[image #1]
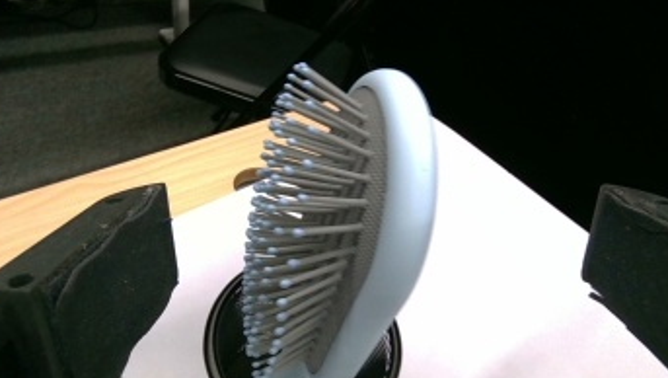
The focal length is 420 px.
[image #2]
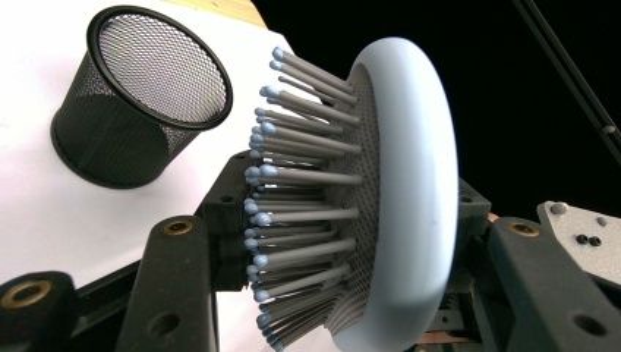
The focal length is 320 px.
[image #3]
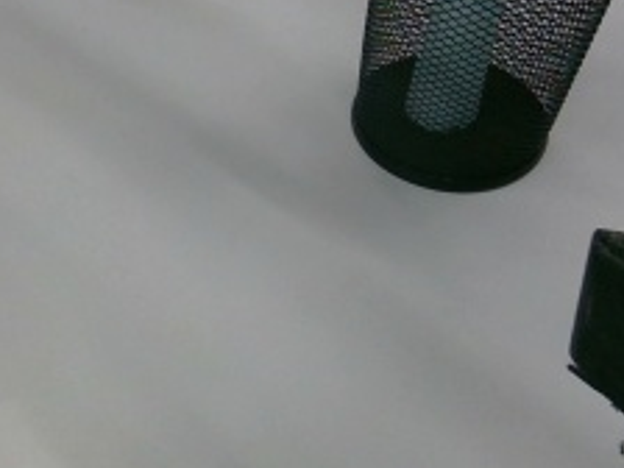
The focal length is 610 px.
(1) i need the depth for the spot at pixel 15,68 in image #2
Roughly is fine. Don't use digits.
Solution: twenty-two centimetres
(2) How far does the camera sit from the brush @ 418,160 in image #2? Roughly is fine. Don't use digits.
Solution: seven centimetres
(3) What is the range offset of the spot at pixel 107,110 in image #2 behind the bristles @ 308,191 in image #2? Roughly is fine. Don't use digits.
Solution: nine centimetres
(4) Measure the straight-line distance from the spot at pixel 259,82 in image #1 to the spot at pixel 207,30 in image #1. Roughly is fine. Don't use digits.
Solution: twenty-two centimetres
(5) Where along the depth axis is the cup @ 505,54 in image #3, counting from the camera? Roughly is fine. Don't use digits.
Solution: twenty centimetres
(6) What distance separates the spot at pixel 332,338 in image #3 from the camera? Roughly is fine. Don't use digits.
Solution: twenty-one centimetres
